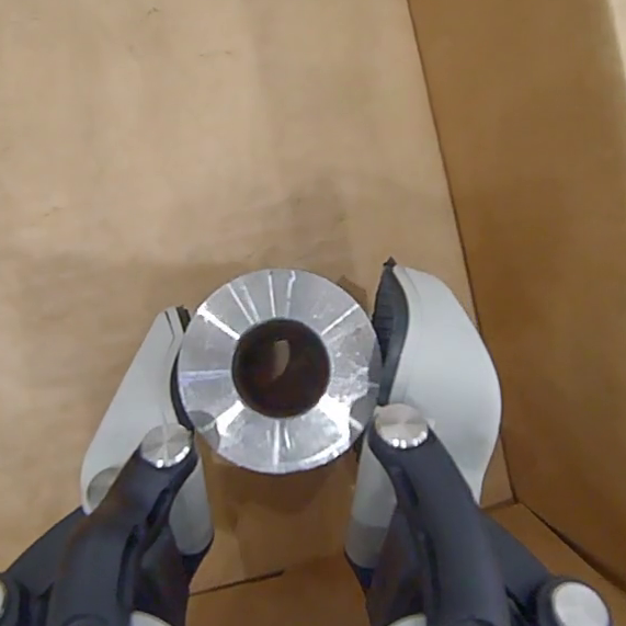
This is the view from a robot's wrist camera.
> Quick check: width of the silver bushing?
The breadth of the silver bushing is about 3.8 centimetres.
